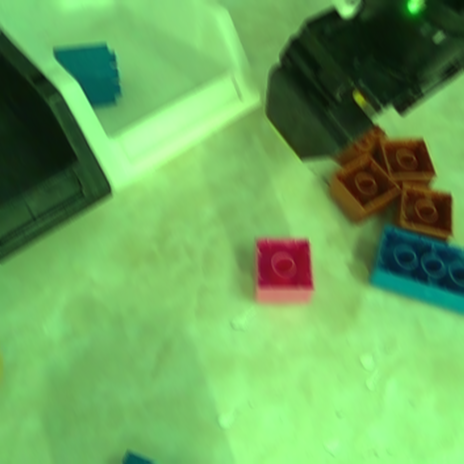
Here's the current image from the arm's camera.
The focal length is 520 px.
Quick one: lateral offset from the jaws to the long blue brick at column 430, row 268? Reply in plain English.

10cm to the right to line up with the long blue brick at column 430, row 268.

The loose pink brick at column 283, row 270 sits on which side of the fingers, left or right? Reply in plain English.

It's right for the loose pink brick at column 283, row 270.

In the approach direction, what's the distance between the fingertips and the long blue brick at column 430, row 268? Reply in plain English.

Around 18cm to go.

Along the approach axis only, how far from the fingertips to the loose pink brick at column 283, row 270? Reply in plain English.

Around 17cm forward.

